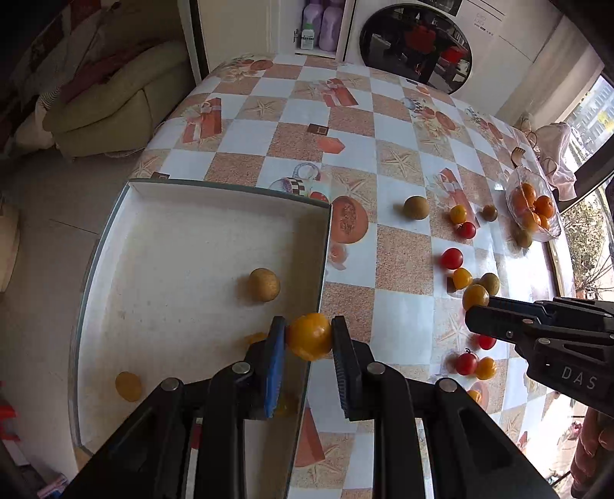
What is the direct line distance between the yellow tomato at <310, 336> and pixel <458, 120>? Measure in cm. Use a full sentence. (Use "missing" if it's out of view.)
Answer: The yellow tomato at <310, 336> and pixel <458, 120> sit about 46.9 centimeters from each other.
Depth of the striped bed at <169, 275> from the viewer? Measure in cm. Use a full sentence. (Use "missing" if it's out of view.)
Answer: missing
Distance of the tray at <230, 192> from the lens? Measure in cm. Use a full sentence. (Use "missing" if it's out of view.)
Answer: The tray at <230, 192> is at a depth of 19.6 centimeters.
